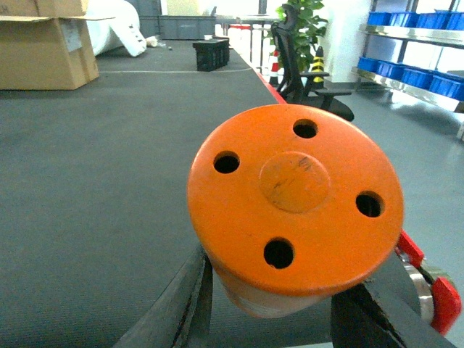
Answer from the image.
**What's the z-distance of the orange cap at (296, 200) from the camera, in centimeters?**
Close to 6.2 centimeters.

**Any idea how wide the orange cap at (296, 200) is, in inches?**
The orange cap at (296, 200): about 1.9 inches.

